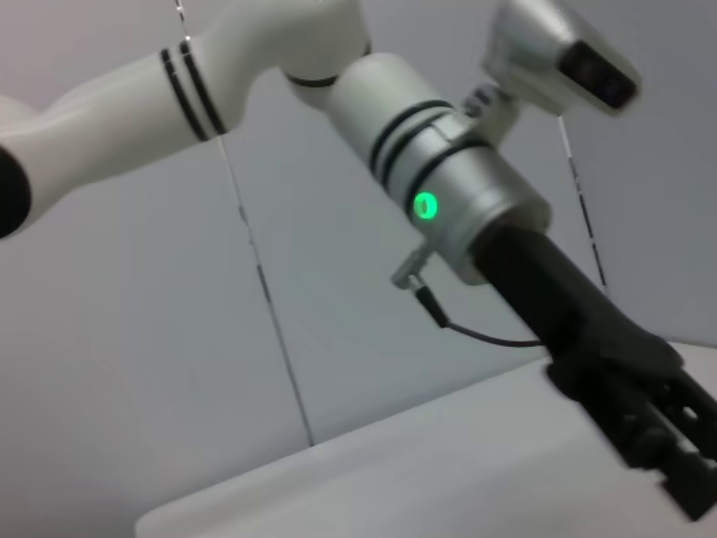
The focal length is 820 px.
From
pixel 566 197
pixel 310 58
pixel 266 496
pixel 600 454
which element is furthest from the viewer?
pixel 566 197

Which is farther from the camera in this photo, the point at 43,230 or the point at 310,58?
the point at 43,230

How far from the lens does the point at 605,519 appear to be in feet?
1.85

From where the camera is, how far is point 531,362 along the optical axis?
101.7 cm

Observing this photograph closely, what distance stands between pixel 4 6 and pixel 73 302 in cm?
30.4

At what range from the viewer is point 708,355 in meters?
0.85

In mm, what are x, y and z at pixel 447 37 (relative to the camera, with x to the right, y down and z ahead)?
(104, -271, 961)

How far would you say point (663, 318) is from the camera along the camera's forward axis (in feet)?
3.10

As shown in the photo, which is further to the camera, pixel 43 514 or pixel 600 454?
pixel 43 514

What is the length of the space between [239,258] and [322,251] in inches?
3.71

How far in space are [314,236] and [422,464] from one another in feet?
0.97

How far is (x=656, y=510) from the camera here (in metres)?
0.56

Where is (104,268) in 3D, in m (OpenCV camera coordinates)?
(-0.266, -0.001, 0.883)

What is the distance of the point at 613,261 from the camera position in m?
1.00

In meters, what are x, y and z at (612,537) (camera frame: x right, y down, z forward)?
(0.165, 0.174, 0.539)

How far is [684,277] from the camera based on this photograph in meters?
0.88

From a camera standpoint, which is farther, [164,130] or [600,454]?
[600,454]

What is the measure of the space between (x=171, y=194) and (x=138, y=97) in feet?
1.23

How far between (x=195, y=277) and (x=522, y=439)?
38.7 cm

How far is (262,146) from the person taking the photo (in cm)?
91.8

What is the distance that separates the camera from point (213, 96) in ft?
1.76

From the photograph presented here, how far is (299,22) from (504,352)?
1.969ft

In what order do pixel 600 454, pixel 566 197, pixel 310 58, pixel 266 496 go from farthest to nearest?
pixel 566 197
pixel 266 496
pixel 600 454
pixel 310 58
